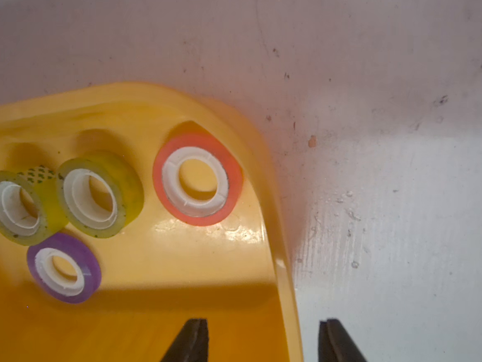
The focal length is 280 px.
The gripper should point straight at the yellow-green translucent tape roll at column 100, row 164. How far must it move in each in-plane direction? Answer in millimetres.
Answer: left by 99, then up by 23
Please find the distance between the purple tape roll at column 70, row 290 and the gripper's fingertips. Answer in millimetres. Number only.
Answer: 190
How far ahead of your fingertips is the yellow-green translucent tape roll at column 100, row 164, counting only the way the gripper faces? Answer in millimetres. Number only.
Answer: 82
